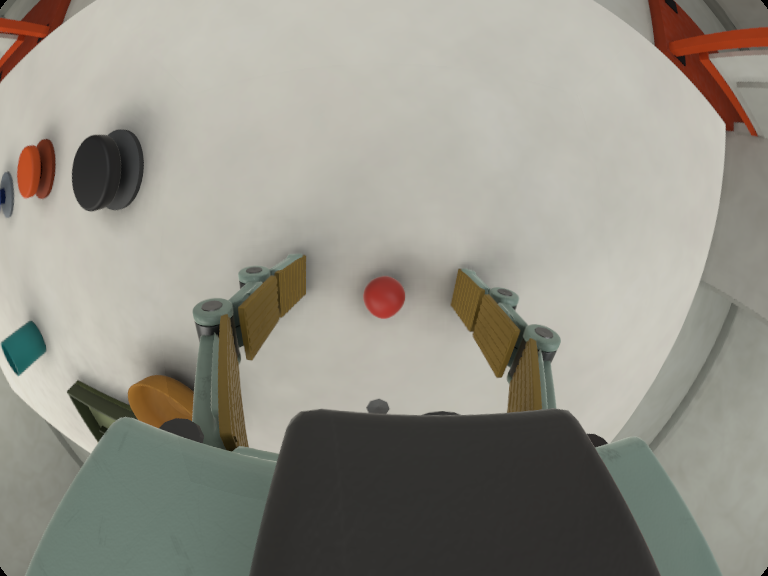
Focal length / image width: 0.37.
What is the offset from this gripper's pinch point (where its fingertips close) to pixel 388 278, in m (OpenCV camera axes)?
(0.006, -0.006, -0.004)

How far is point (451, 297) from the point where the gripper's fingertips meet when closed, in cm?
6.2

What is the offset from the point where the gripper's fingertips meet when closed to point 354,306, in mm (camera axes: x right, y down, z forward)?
(-20, 15, 21)

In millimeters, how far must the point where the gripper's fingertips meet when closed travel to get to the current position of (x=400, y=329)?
49

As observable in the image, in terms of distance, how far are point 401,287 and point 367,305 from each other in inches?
1.06

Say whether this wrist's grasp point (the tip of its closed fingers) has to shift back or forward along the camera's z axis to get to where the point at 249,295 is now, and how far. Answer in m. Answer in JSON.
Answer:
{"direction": "back", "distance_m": 0.065}

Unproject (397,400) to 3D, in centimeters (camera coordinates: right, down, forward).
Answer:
(1.3, 11.1, 26.8)

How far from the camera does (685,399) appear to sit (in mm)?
1647

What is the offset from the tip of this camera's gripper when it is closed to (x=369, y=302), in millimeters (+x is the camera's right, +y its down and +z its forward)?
(-7, 10, -9)

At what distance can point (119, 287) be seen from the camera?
0.211m

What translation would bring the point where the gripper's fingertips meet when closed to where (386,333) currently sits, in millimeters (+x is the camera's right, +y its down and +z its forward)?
(5, 38, 32)

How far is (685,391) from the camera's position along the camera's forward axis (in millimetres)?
1633

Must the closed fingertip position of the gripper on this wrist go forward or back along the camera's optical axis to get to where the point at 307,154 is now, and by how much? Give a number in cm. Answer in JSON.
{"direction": "back", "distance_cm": 2.5}

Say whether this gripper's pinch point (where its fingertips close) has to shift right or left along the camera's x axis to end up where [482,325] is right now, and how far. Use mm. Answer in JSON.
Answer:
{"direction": "right", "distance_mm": 65}

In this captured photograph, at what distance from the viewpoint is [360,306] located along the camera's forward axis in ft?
0.744

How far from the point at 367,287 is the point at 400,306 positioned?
2.6cm

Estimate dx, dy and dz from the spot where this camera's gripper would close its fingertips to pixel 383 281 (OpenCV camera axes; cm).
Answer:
(0.3, -0.4, -0.8)

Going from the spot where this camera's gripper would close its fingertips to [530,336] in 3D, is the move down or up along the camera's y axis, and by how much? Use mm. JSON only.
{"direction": "down", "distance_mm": 24}

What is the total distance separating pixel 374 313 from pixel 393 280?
0.027 meters

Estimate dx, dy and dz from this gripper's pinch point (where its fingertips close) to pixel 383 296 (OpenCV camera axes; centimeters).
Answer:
(0.3, 0.6, -1.3)
